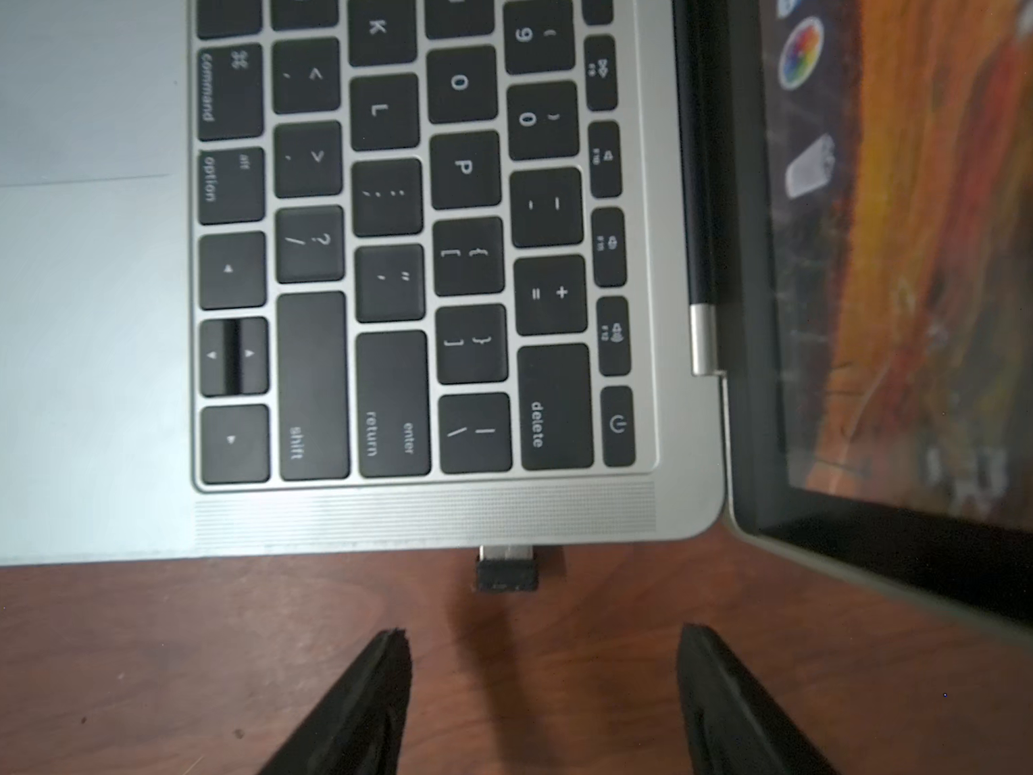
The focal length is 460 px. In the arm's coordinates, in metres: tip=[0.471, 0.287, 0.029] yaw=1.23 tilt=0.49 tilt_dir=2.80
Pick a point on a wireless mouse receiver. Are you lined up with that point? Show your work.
Wireless mouse receiver: pixel (509, 571)
Spot straight below the gripper: (552, 621)
Gap right in the picture ≈ -0.010 m
Gap up in the picture ≈ 0.013 m
Picture right, in the arm's axes = (cos(yaw), sin(yaw)) = (cos(1.23), sin(1.23)) = (0.334, 0.942)
Picture up, in the arm's axes = (-sin(yaw), cos(yaw)) = (-0.942, 0.334)
Move = gap right × picture right + gap up × picture up = -0.010 × (0.334, 0.942) + 0.013 × (-0.942, 0.334) = (-0.016, -0.005) m
Goal = tip + move = (0.471, 0.287) + (-0.016, -0.005) = (0.455, 0.282) m
Distance to move = √((-0.016)² + (-0.005)²) = 0.017 m
Lined up (within 0.02 m)? 0.017 < 0.02, so yes
